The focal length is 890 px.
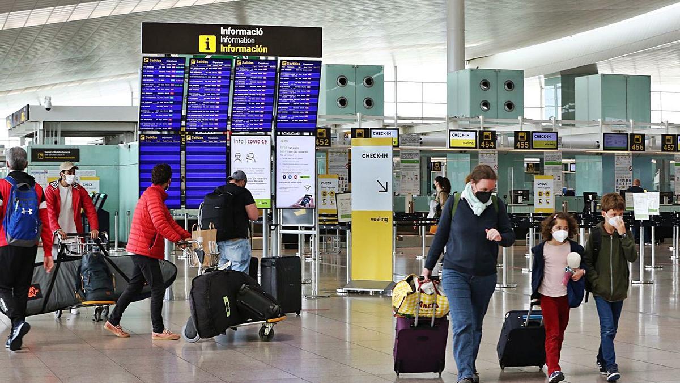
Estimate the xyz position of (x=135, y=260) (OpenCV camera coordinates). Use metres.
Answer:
(-1.79, 0.61, 7.77)

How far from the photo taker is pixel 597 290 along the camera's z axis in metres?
6.24

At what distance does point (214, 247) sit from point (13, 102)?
105ft

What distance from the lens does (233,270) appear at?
7.77 metres

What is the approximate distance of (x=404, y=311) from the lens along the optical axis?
603 centimetres

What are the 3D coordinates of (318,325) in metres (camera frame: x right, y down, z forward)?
(-0.22, 1.34, 8.81)

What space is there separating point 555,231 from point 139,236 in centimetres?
363

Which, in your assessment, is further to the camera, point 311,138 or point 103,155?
point 103,155

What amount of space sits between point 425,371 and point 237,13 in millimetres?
16816

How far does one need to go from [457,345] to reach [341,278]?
8194 millimetres

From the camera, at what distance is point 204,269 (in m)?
7.93

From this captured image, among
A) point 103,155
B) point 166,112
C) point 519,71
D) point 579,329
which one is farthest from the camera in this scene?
point 103,155

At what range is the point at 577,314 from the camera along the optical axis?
9570 mm

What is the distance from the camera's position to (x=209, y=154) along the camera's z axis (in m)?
10.8

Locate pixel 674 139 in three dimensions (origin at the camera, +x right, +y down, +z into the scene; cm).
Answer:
(628, -98, 1661)

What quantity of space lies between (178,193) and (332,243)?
11.1m

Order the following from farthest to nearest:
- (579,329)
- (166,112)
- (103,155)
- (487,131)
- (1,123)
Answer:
(1,123) → (103,155) → (487,131) → (166,112) → (579,329)

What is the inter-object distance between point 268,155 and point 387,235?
1.88 m

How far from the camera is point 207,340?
25.8 ft

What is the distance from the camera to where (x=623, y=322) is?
899 centimetres

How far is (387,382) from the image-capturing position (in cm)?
607

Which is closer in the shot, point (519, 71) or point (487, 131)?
point (487, 131)
